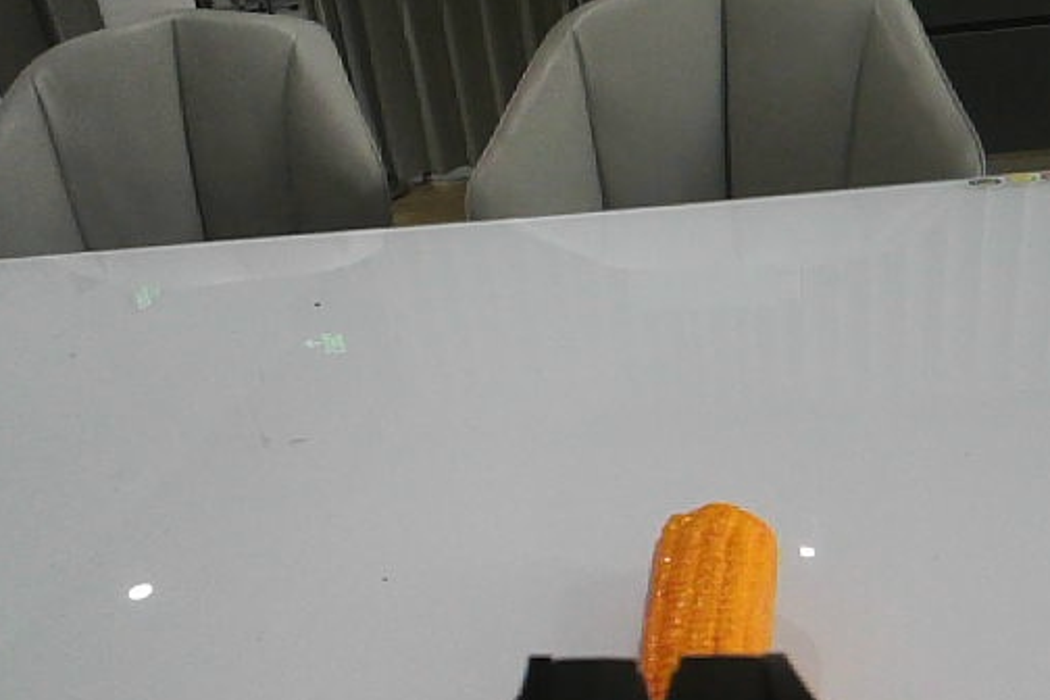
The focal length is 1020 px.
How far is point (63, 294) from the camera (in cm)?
83.5
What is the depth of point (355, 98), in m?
1.136
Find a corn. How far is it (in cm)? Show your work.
Location: (711, 573)
Endpoints: (644, 608), (775, 621)
Span in pixels = sqrt((775 - 644)**2 + (621 - 608)**2) = 132 px
True span ~ 4.6 cm
Distance from the camera = focal length * true span / span in pixels = 1020 * 4.6 / 132 = 35.5 cm
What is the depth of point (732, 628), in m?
0.332
